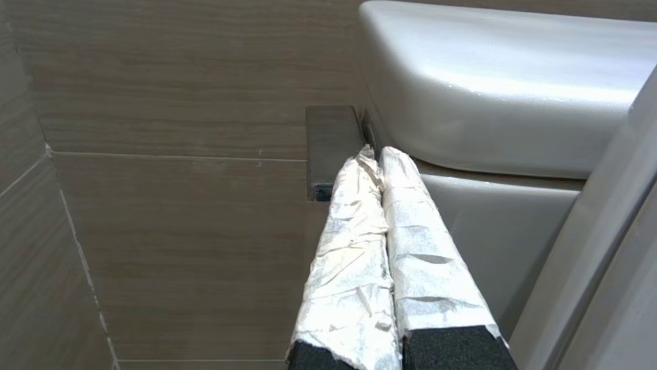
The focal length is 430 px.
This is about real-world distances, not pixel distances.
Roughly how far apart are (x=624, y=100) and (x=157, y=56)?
352mm

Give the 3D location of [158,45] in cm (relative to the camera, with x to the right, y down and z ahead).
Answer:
(-14.6, -12.0, 36.8)

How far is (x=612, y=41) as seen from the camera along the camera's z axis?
0.21m

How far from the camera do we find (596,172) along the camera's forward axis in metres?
0.12

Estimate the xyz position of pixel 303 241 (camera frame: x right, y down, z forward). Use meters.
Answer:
(-0.028, 0.064, 0.481)

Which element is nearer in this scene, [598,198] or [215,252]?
[598,198]

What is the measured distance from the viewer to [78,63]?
1.218 feet

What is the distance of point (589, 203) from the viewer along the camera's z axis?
0.386ft

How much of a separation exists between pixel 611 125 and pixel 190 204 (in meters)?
0.40

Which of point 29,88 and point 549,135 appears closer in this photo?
point 549,135

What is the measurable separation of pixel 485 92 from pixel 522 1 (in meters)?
0.28

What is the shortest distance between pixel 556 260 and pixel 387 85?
8.5 cm

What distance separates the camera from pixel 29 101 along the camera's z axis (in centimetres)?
37.9

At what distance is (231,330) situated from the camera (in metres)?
0.55

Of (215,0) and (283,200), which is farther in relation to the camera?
(283,200)

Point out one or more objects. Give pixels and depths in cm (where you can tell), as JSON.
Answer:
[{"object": "small dark plate", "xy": [332, 144]}, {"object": "toilet tank", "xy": [506, 91], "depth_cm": 13.2}]

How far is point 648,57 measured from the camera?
182 millimetres

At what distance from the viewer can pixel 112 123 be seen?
402 millimetres
